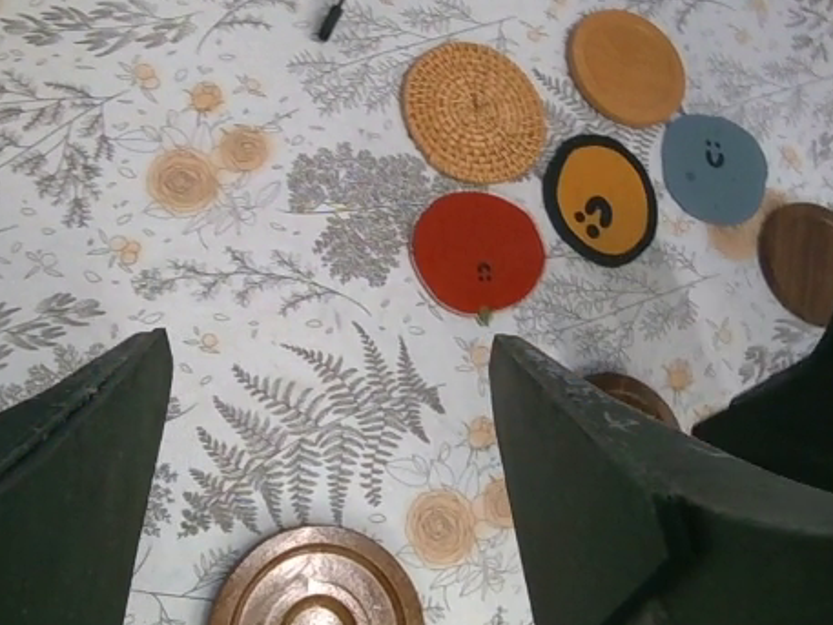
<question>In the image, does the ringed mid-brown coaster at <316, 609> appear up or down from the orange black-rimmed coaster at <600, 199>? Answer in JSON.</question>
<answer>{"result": "down"}</answer>
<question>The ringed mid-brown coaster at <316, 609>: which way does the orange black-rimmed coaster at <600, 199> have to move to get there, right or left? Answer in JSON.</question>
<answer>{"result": "left"}</answer>
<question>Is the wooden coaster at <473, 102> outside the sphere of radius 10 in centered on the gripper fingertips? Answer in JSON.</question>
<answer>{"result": true}</answer>
